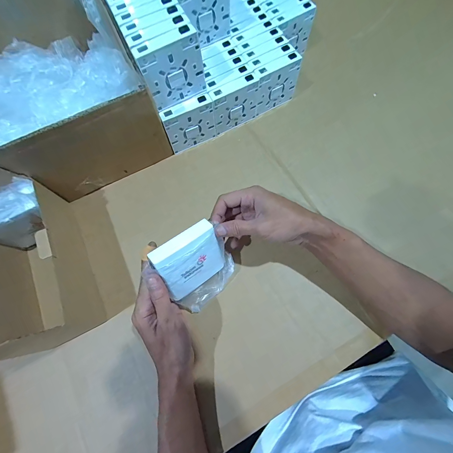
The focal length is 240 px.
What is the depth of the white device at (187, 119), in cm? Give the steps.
Edges: (164, 129), (213, 108)
True size ≈ 9.2 cm
Apparent size = √((213 - 164)² + (129 - 108)²) = 53 px
Depth = focal length × true size / apparent size = 240 × 9.2 / 53 = 41.7 cm
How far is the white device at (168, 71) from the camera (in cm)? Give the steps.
Edges: (159, 35), (188, 97)
True size ≈ 9.8 cm
Apparent size = √((188 - 159)² + (97 - 35)²) = 68 px
Depth = focal length × true size / apparent size = 240 × 9.8 / 68 = 34.6 cm
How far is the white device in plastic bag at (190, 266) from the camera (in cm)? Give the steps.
Edges: (175, 235), (214, 297)
True size ≈ 10.1 cm
Apparent size = √((214 - 175)² + (297 - 235)²) = 73 px
Depth = focal length × true size / apparent size = 240 × 10.1 / 73 = 33.2 cm
